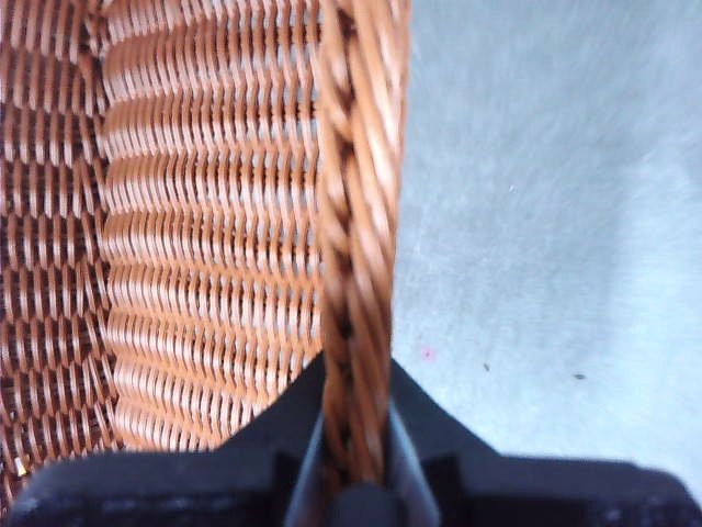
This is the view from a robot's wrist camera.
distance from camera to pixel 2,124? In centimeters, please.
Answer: 22.0 centimeters
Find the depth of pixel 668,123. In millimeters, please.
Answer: 276 millimeters
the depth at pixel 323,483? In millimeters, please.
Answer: 81 millimeters
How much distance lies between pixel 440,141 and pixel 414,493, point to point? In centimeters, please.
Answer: 27.1 centimeters
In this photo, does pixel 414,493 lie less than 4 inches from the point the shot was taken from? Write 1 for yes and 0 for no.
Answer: 1
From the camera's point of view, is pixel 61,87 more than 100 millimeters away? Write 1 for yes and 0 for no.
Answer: 1
